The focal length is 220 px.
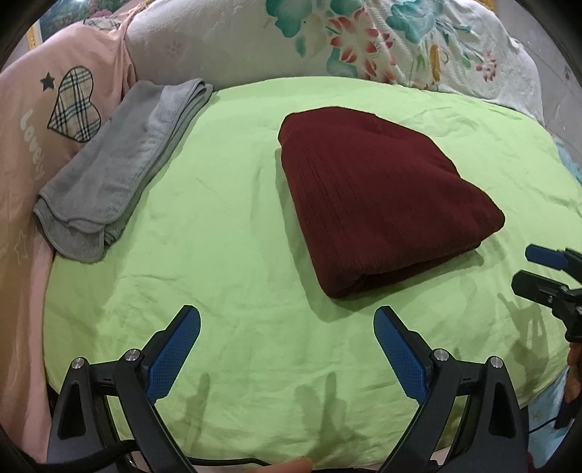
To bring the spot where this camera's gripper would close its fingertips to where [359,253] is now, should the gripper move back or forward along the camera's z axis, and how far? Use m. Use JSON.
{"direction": "forward", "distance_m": 0.032}

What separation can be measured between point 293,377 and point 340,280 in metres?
0.089

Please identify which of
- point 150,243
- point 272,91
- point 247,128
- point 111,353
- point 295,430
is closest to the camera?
point 295,430

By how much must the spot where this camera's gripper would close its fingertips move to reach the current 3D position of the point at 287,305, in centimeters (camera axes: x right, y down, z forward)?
(0.2, 2.1, 6.8)

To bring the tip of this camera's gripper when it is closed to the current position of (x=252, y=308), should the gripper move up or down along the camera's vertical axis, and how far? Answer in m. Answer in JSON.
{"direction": "down", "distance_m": 0.025}

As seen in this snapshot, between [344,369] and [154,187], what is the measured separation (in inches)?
14.67

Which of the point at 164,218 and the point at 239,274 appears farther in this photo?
the point at 164,218

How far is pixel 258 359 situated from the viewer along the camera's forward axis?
0.172 meters

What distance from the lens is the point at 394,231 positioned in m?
0.168

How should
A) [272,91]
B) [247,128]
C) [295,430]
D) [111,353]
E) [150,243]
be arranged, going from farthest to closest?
[272,91] > [247,128] > [150,243] > [111,353] > [295,430]

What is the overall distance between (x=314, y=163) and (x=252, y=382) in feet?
0.683

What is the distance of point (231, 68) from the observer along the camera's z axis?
0.428 meters

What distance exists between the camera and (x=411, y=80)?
417mm

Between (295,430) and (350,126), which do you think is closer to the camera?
(295,430)

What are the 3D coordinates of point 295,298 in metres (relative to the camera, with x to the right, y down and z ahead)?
(0.009, 0.050, 0.201)

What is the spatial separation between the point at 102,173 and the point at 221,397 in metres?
0.414

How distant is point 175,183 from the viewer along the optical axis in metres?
0.322

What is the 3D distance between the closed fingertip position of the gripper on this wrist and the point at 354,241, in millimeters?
73

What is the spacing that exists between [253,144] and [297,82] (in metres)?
0.253

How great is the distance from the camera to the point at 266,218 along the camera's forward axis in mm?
260

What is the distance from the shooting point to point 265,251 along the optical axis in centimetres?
23.4

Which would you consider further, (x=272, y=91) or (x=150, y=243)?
(x=272, y=91)

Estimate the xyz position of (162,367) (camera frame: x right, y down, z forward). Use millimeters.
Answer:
(-49, 49, 70)

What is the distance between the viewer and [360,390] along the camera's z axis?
0.481 feet

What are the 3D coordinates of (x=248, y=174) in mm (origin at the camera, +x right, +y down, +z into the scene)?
(-52, -98, 307)

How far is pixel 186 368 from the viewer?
0.556 feet

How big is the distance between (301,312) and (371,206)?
0.109m
